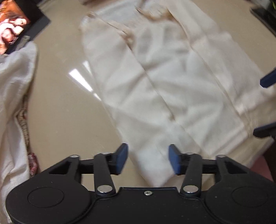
### depth of the beige table at [62, 107]
Reply in plain English.
The beige table at [62, 107] sits 23.0 centimeters from the camera.

### Camera distance of the cream garment at [173, 76]? Reply in plain English.
In this image, the depth of the cream garment at [173, 76] is roughly 20.8 centimeters.

### I'd like the distance from the camera to the spot at pixel [162, 19]. Reply in plain English.
Measured from the camera, the spot at pixel [162, 19] is 24.5 centimeters away.

### How far does the camera sit from the spot at pixel [209, 37]? Reply in plain English.
The spot at pixel [209, 37] has a depth from the camera of 21.7 centimeters.

### Can you tell if the spot at pixel [42, 34] is closer to the camera than the spot at pixel [76, 102]? Yes or no?
no

### Please report the distance between the lens and the spot at pixel [197, 35]. Reply in plain English.
The camera sees the spot at pixel [197, 35] at a depth of 22.2 centimeters.

### Need depth of the spot at pixel [149, 22] from the camera. Reply in plain English.
The depth of the spot at pixel [149, 22] is 24.7 centimeters.

